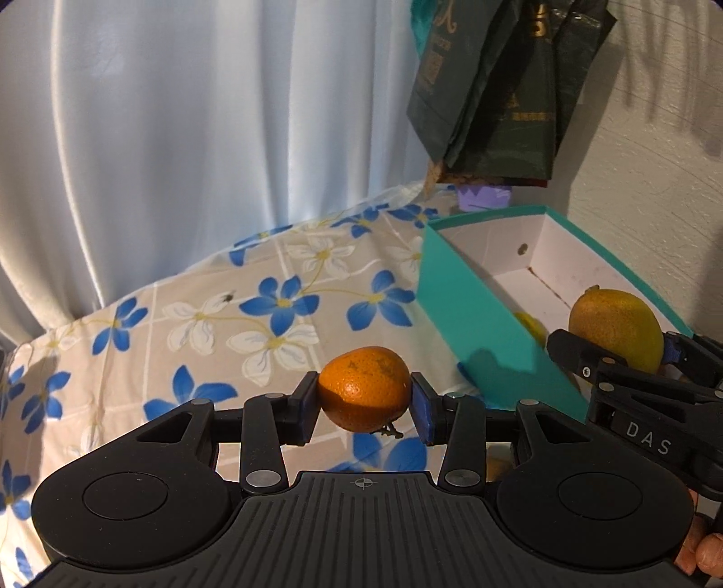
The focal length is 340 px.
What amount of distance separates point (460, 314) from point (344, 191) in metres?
0.353

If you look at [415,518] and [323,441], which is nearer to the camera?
[415,518]

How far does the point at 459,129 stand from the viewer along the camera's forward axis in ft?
1.186

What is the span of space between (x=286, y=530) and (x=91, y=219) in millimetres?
476

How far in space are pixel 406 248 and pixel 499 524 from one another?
0.483 meters

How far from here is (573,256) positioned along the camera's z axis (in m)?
0.389

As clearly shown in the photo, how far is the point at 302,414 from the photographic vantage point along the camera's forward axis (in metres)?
0.103

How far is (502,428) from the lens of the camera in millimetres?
90

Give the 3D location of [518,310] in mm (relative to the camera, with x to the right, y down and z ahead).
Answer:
(206, 16, 412)

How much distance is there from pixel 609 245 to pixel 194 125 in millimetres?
696

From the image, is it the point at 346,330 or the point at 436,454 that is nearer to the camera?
the point at 436,454

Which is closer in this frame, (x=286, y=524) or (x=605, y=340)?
(x=286, y=524)

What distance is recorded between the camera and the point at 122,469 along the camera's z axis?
5.3cm

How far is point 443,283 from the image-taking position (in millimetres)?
351

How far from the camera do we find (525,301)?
42.6 centimetres

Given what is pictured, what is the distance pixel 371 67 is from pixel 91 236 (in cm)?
48.6

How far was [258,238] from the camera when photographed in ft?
1.762

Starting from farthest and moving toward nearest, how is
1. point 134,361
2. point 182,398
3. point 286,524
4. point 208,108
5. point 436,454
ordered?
point 208,108 > point 134,361 > point 182,398 > point 436,454 > point 286,524

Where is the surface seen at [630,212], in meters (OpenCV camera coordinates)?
(0.453, -0.146, 0.426)

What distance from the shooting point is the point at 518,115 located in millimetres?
336

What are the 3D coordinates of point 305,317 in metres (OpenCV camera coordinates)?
(-0.068, 0.022, 0.405)

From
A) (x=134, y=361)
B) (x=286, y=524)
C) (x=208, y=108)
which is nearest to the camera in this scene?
(x=286, y=524)

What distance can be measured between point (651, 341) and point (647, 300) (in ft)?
0.805
